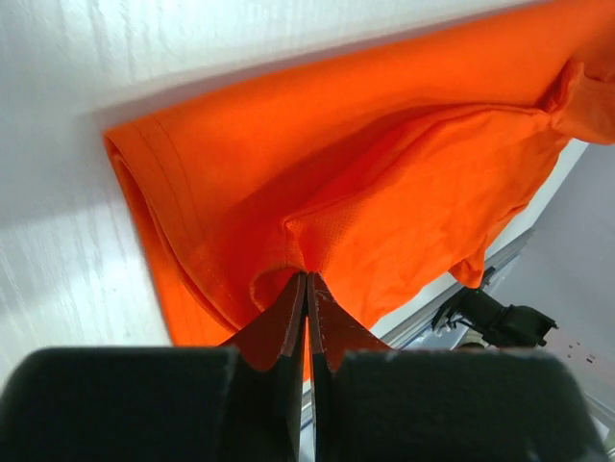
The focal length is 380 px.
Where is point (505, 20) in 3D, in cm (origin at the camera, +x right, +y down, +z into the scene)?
(13.6, -11.9, 24.0)

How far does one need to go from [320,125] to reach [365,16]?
4.8 cm

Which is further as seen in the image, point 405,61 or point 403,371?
point 405,61

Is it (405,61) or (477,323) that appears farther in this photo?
(477,323)

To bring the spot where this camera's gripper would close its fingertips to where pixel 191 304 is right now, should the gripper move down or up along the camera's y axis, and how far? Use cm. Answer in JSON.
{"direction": "down", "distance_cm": 2.7}

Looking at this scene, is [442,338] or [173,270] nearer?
[173,270]

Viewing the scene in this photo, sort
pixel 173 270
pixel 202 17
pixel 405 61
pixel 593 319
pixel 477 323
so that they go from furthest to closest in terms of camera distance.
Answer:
pixel 593 319 → pixel 477 323 → pixel 405 61 → pixel 173 270 → pixel 202 17

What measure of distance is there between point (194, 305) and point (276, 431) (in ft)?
0.459

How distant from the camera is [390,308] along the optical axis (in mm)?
385

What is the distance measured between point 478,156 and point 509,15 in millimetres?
96

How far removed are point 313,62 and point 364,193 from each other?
0.251ft

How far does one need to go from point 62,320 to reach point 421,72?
206mm

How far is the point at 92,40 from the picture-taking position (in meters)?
0.108

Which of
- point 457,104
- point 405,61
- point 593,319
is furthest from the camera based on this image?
point 593,319

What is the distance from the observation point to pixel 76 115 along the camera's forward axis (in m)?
0.115

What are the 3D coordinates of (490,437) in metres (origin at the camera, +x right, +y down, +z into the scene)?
(0.016, 0.018, 0.030)

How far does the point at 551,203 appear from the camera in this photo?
2.296 ft

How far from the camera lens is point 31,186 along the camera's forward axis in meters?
0.118

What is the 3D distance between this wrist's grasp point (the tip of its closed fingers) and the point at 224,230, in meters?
0.036

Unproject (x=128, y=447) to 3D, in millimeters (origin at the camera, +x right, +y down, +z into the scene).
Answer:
(-13, 19, 31)

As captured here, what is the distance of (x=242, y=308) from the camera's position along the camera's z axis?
7.21 inches

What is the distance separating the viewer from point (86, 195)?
0.131m

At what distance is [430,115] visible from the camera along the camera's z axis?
23.9cm

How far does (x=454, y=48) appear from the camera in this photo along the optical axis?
0.215 meters

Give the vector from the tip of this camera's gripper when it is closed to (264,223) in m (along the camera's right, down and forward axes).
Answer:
(-0.011, -0.013, 0.035)

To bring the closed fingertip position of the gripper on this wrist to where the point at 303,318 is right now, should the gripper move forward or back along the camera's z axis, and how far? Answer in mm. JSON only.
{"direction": "back", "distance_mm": 44}

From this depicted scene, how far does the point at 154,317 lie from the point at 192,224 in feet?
0.199
